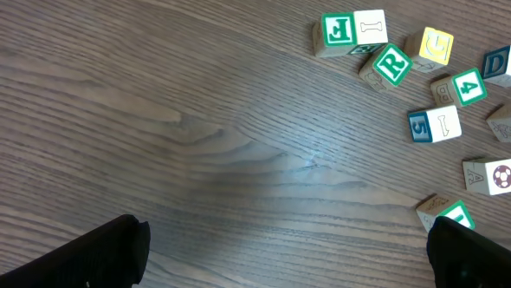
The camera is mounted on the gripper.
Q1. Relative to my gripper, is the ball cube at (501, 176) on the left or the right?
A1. Right

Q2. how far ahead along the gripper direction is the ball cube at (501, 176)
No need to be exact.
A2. ~145 millimeters

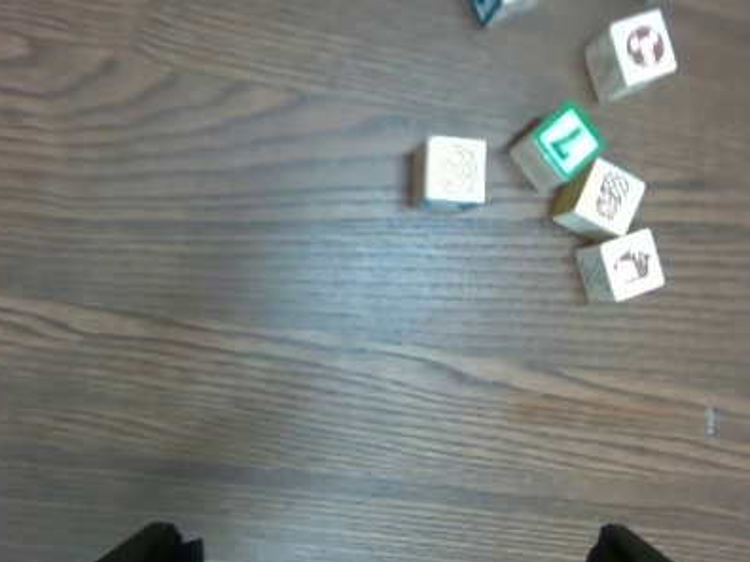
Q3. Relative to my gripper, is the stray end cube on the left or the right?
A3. Right

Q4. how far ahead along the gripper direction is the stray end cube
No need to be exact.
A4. ~229 millimeters

